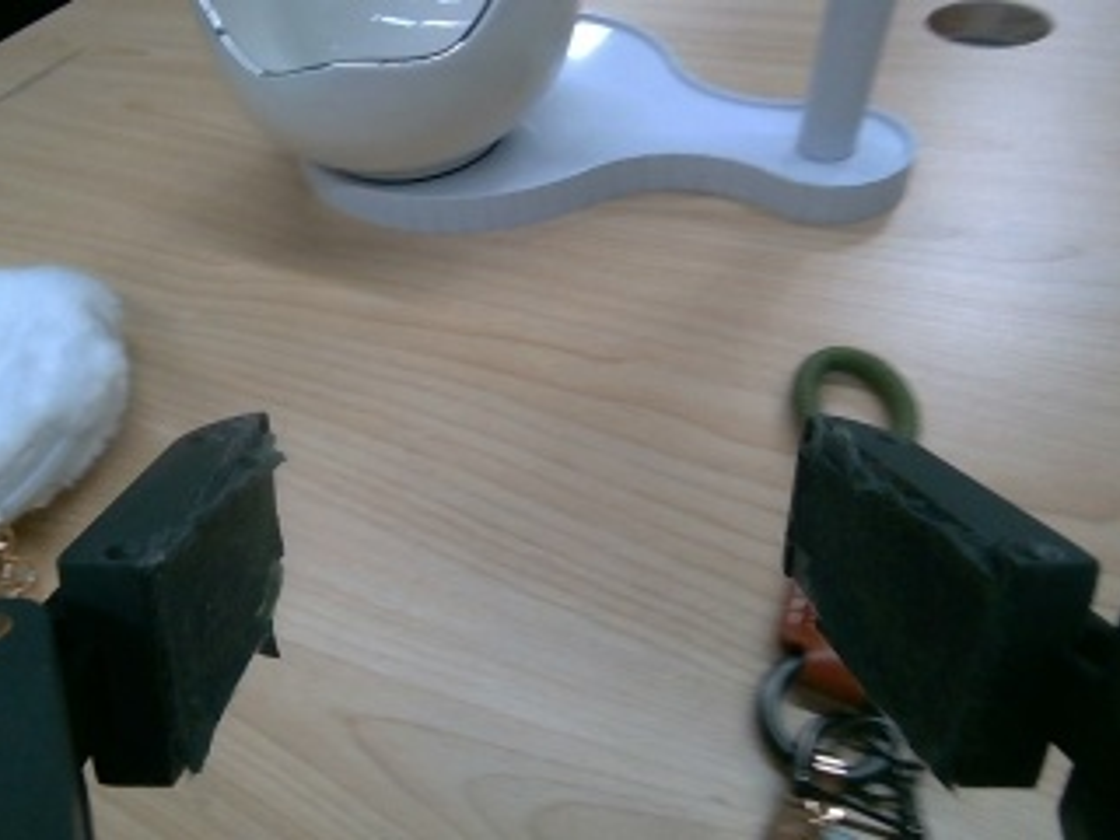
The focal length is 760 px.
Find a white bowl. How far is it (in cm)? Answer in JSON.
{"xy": [386, 85], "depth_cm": 23.5}
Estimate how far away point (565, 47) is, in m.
0.268
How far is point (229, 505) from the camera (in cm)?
8.0
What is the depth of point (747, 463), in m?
0.204
